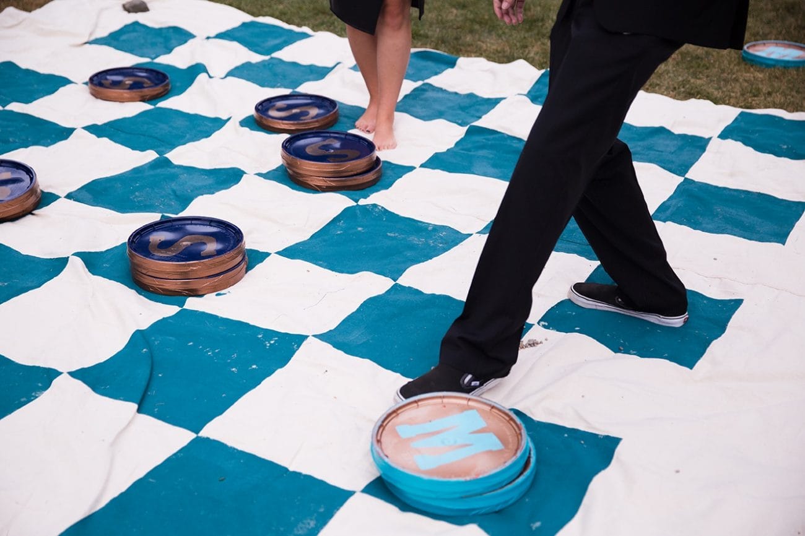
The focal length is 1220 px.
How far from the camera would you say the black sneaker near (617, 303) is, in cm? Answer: 276.2
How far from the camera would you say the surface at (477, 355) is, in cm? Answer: 238.3
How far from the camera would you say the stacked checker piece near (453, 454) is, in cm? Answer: 223.9
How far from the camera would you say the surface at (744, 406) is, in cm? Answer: 246.6
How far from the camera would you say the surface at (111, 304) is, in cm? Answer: 273.1
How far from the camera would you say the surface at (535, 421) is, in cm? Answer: 241.9
